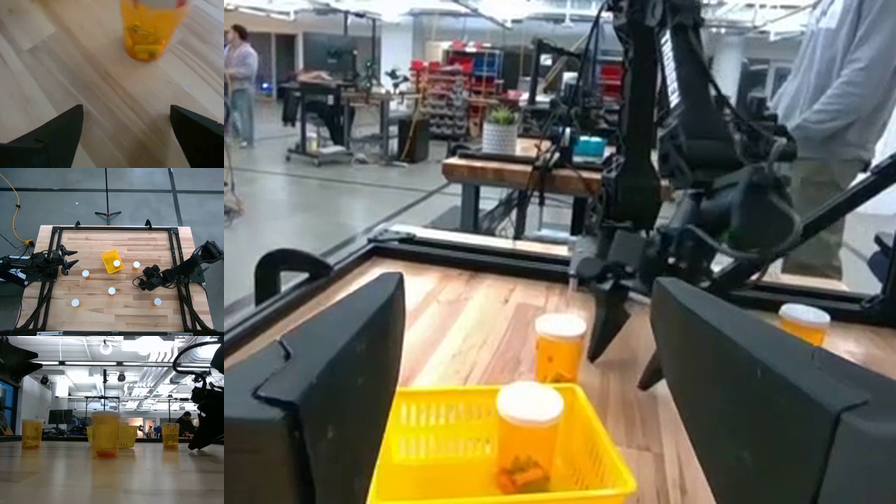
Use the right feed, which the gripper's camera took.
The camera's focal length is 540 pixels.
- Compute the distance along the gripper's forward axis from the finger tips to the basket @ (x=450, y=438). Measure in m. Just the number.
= 0.219
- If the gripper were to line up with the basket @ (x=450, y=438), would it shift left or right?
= left
